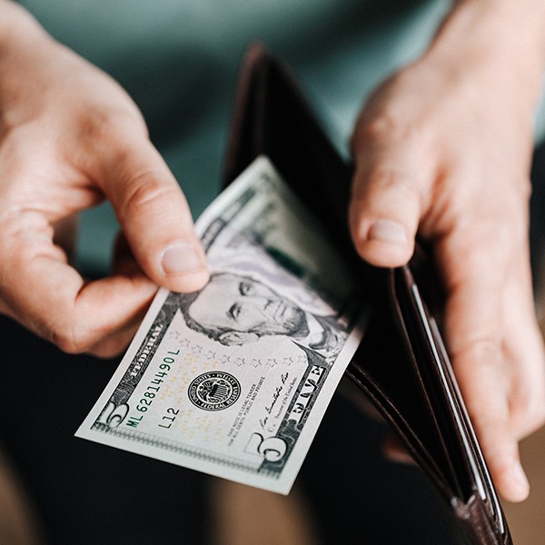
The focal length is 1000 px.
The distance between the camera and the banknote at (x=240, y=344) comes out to 12.3 inches.
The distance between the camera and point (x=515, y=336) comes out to 14.2 inches.
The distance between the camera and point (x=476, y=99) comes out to 14.6 inches.
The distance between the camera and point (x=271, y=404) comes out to 11.8 inches.
